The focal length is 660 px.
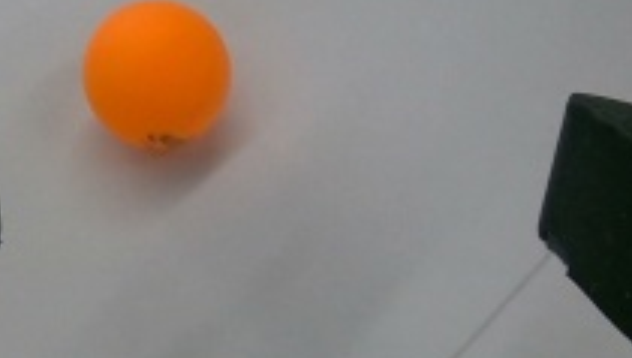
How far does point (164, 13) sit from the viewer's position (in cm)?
16.4

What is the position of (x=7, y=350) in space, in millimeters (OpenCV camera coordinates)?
(-77, 43, 153)

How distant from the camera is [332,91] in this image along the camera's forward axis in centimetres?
20.2

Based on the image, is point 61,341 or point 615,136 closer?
point 615,136

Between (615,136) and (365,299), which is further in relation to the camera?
(365,299)

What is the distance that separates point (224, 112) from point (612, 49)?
12.6 centimetres

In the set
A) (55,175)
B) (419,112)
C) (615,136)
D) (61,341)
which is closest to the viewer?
(615,136)

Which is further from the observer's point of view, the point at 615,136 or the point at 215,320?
the point at 215,320

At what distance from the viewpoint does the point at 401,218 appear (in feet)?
0.603

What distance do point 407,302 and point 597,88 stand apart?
0.311 feet

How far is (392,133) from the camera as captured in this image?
196 millimetres

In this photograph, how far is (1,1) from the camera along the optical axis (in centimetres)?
20.6

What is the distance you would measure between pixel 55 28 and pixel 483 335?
15.7cm

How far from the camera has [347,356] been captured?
0.163m

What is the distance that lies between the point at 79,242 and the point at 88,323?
0.075ft

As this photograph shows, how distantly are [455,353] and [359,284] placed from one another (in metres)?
0.029

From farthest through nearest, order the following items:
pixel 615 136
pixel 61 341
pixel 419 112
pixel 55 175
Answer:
pixel 419 112
pixel 55 175
pixel 61 341
pixel 615 136

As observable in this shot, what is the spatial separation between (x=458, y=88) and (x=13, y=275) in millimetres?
140

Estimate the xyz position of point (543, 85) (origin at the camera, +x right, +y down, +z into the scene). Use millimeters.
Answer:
(69, -29, 211)

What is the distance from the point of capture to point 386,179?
0.189 m

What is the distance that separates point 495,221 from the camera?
0.186m

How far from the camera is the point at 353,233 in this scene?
180 millimetres

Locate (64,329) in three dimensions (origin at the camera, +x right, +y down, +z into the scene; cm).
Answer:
(-6.3, 3.8, 15.8)
